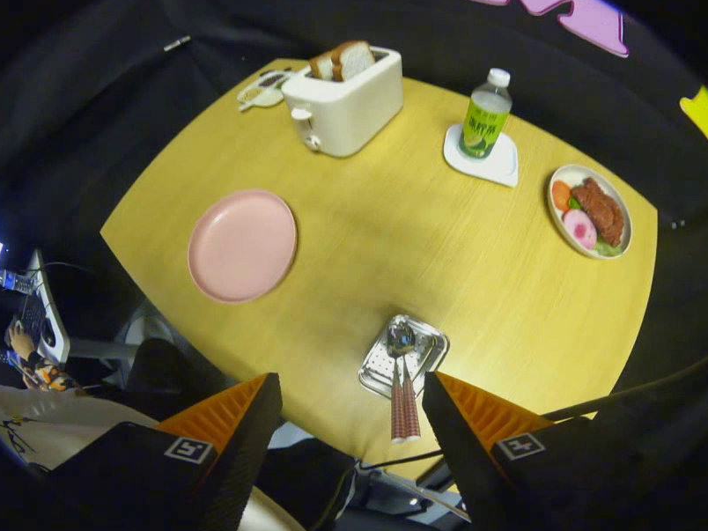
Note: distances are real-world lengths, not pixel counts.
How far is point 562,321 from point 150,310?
5.313ft

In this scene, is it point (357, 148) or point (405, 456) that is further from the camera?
point (357, 148)

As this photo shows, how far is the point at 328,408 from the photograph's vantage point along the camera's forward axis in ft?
1.201

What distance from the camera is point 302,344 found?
40.3cm

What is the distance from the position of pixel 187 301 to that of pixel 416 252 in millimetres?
399

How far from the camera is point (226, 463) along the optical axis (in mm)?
64

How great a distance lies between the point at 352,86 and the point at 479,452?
461mm

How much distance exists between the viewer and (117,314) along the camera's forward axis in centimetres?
111.4

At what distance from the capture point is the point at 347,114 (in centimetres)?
37.9

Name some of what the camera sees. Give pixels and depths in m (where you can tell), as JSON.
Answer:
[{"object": "white dish", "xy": [590, 210], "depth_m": 0.357}, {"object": "white coaster", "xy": [488, 163], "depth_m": 0.441}, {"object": "shiny silver spoon", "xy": [398, 372]}]

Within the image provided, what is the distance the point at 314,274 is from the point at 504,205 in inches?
13.15

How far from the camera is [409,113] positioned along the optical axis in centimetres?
52.1

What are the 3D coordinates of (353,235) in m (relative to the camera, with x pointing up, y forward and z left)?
(0.053, 0.446, 0.001)

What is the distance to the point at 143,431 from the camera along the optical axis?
63 mm

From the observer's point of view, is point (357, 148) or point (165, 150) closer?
point (357, 148)

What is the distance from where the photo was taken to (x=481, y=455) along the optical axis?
70 mm

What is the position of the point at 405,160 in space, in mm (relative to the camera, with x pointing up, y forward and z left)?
(214, 479, -91)

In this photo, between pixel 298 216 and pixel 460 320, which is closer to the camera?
pixel 460 320
